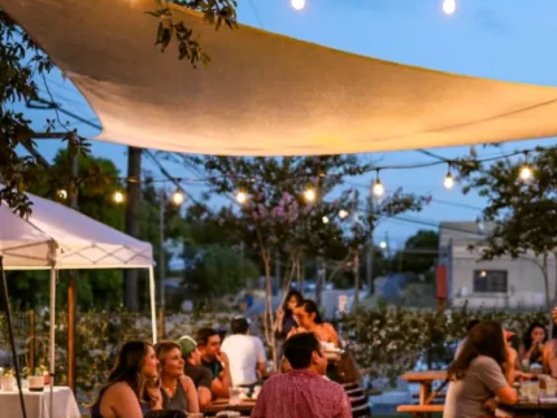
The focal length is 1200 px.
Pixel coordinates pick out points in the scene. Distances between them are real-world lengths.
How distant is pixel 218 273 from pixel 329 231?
3064 centimetres

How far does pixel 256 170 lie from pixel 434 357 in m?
4.44

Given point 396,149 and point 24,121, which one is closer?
point 24,121

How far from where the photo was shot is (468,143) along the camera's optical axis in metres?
8.82

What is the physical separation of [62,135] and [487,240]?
13172 mm

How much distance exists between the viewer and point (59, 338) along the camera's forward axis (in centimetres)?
1648

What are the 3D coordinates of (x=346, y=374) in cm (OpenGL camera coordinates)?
(52, -128, -924)

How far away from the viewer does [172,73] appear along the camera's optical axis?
23.0ft

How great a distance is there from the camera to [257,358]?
11.6m

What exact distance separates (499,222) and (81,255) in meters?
9.51

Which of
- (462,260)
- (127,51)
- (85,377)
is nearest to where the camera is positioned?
(127,51)

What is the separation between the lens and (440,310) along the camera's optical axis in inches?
658

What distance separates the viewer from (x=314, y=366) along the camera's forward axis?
7850 mm

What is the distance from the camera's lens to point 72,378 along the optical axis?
41.6 feet

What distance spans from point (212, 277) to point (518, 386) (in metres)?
42.1

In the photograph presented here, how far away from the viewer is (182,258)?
180 ft

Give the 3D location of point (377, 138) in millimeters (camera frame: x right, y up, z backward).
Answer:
(710, 510, -8638)

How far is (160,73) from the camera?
7.03 m

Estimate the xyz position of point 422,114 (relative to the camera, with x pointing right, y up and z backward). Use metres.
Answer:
(0.92, 0.60, -7.65)

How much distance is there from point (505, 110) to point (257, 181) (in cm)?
1141

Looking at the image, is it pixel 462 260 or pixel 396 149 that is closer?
pixel 396 149

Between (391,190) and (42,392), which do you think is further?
(391,190)

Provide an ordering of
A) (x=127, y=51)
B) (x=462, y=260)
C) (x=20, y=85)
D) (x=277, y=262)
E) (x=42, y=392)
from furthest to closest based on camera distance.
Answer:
(x=462, y=260), (x=277, y=262), (x=42, y=392), (x=20, y=85), (x=127, y=51)
